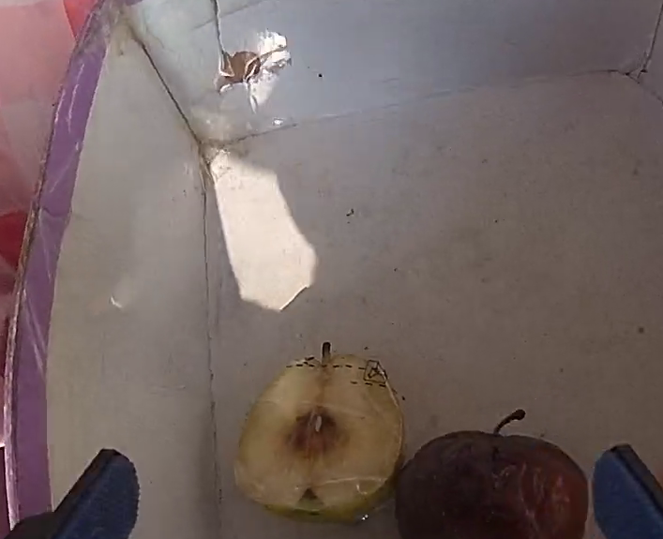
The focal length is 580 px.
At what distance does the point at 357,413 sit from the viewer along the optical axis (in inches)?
7.83

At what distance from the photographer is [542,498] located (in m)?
0.148

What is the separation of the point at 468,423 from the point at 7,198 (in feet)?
0.674

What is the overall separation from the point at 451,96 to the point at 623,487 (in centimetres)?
22.8

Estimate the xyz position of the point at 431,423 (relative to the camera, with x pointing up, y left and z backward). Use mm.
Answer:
(-61, -39, -221)

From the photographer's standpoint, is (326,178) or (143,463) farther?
(326,178)

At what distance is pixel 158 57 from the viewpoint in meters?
0.233

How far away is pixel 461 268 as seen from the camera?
244mm

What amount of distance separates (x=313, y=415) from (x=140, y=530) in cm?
7.4

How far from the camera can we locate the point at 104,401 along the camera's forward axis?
0.557 feet

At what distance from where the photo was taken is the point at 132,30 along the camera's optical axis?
0.696ft

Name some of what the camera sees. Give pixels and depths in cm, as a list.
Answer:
- cut half apple [318, 452]: 19.3 cm
- dark red wrinkled apple [490, 522]: 14.5 cm

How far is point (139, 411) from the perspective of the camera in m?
0.188

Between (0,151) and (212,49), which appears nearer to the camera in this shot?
(0,151)

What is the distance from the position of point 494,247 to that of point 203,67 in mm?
153

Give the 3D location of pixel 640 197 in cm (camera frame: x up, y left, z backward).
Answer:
(3.5, -14.1, -23.8)

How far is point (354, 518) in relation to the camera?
185mm

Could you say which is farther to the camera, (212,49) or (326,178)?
(326,178)
